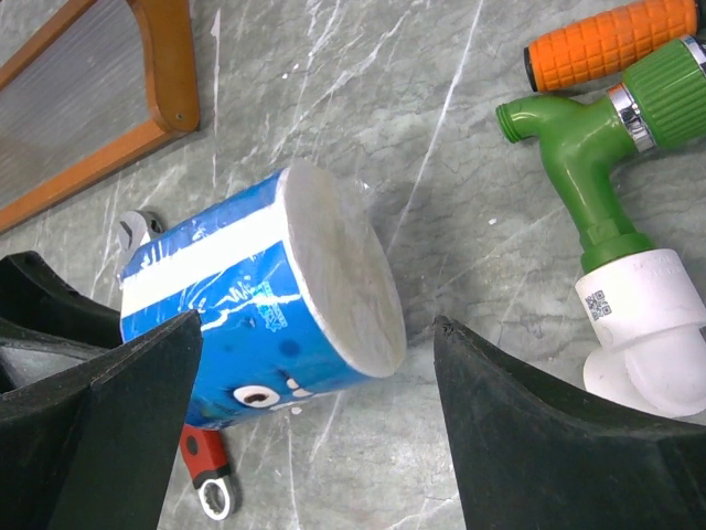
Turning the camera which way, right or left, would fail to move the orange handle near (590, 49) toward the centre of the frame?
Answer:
left
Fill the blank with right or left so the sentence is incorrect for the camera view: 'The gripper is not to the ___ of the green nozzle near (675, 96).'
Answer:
left
